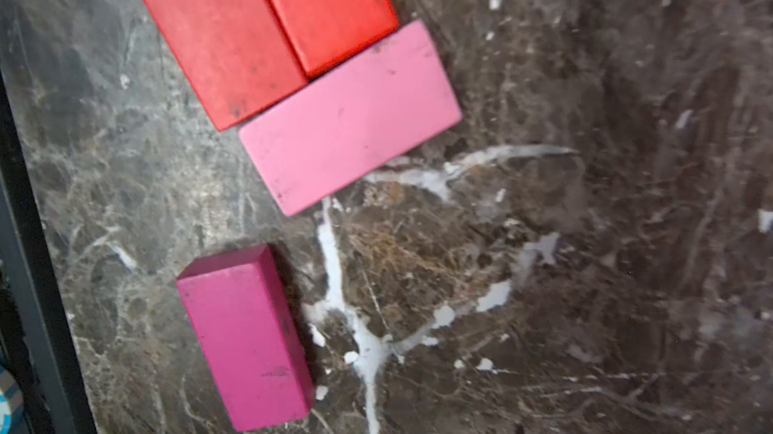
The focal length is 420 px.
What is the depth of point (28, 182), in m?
0.142
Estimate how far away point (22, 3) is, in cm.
12.1
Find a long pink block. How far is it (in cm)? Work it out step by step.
Pixel: (381, 102)
Edge pixels: (259, 172), (442, 68)
Size in the image = √((442 − 259)² + (172 − 68)²) = 210 px
Actual size ≈ 6.0 cm
Distance = focal length × actual size ÷ size in the image = 420 × 6.0 ÷ 210 = 12.0 cm
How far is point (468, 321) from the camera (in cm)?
15.7
